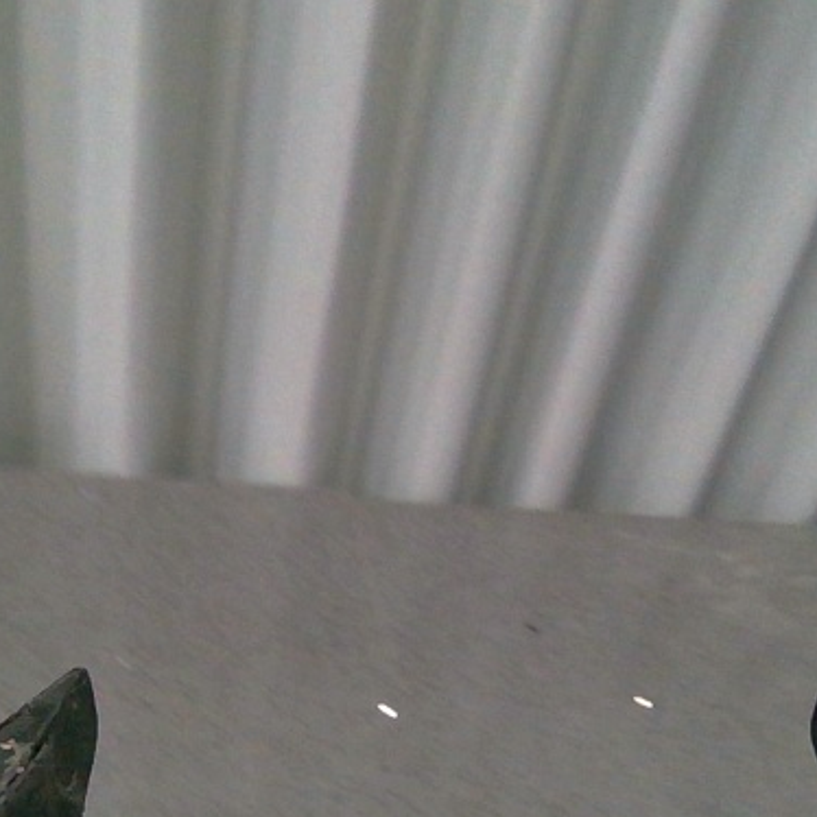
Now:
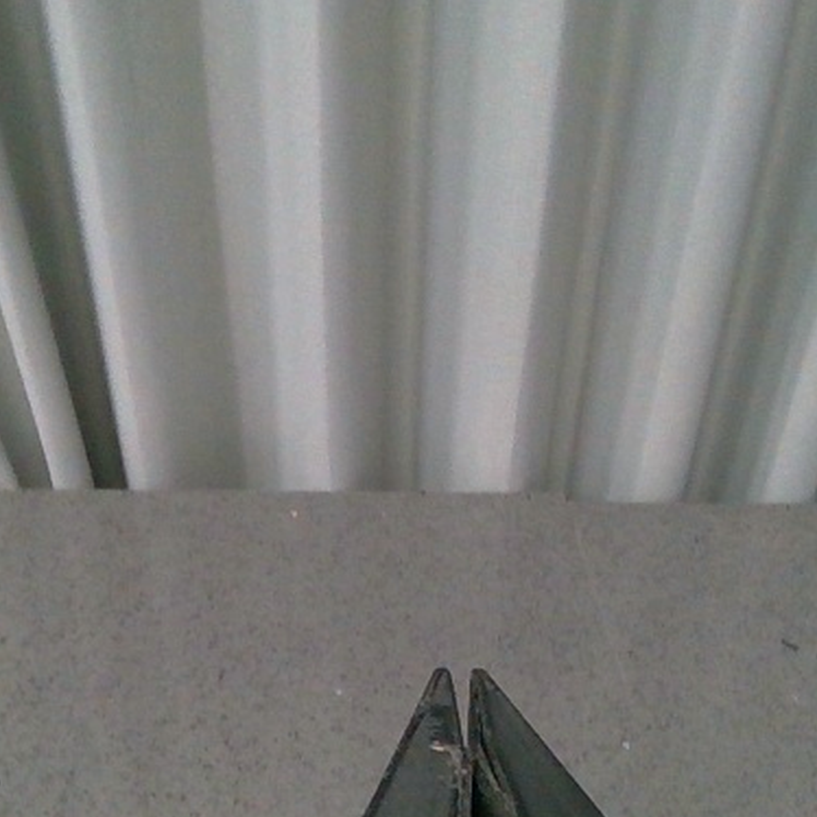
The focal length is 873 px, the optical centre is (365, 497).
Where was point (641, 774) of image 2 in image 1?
[397, 735]
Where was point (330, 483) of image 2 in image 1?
[125, 467]
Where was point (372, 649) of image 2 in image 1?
[157, 623]
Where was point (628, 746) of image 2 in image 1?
[388, 711]
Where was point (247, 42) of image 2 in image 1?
[65, 28]
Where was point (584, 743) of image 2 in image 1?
[349, 709]
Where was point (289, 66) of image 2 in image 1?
[106, 58]
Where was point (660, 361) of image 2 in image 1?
[438, 373]
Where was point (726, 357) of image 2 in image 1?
[495, 375]
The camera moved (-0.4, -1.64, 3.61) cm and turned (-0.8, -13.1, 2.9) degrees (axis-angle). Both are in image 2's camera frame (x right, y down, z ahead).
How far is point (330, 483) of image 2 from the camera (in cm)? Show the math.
Same point in image 1: (125, 467)
Lens distortion: small
Without the rotation = (125, 467) rotated by (0.8, 13.1, -2.9) degrees = (329, 463)
Parallax in y = 463 - 483 = -20 px
Pixels from centre = 463 - 497 = -34 px
Depth = (focal length * move down - pixels from centre * move ahead) / parallax = (873 * (-1.64) - (-34) * 3.61) / (-20) = (-1431.72 - (-122.74)) / (-20) = -1308.98 / (-20) = 65.4 cm
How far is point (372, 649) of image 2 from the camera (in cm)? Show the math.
Same point in image 1: (157, 623)
Lens distortion: small
Without the rotation = (157, 623) rotated by (0.8, 13.1, -2.9) degrees = (367, 612)
Parallax in y = 612 - 649 = -37 px
Pixels from centre = 612 - 497 = 115 px
Depth = (focal length * move down - pixels from centre * move ahead) / parallax = (873 * (-1.64) - 115 * 3.61) / (-37) = (-1431.72 - 415.15) / (-37) = -1846.87 / (-37) = 49.9 cm
